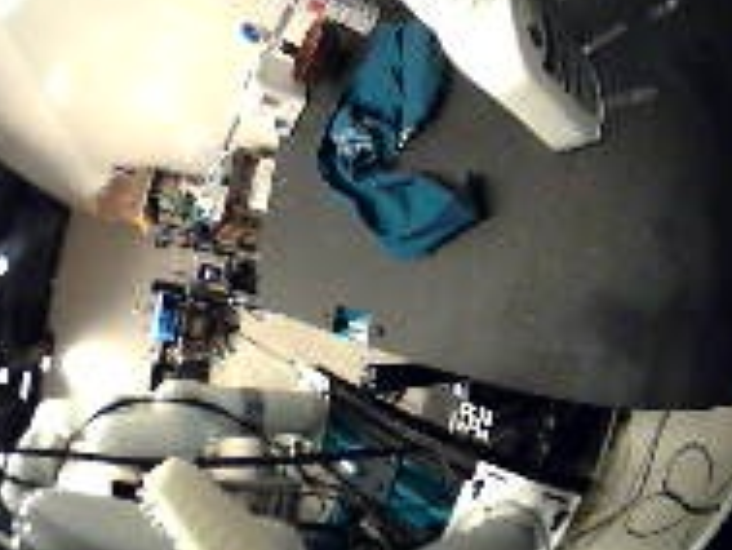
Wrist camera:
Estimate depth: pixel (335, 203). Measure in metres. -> 0.561 m
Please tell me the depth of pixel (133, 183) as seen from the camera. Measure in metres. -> 1.909 m
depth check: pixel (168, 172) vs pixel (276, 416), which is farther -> Pixel (168, 172)
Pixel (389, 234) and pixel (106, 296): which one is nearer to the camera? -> Pixel (389, 234)
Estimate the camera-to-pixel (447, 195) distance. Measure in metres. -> 0.306 m
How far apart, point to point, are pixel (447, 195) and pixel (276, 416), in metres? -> 0.510 m
